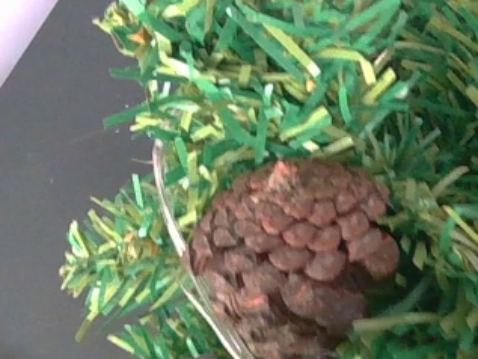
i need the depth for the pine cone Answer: about 0.107m
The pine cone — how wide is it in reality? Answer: about 0.039m
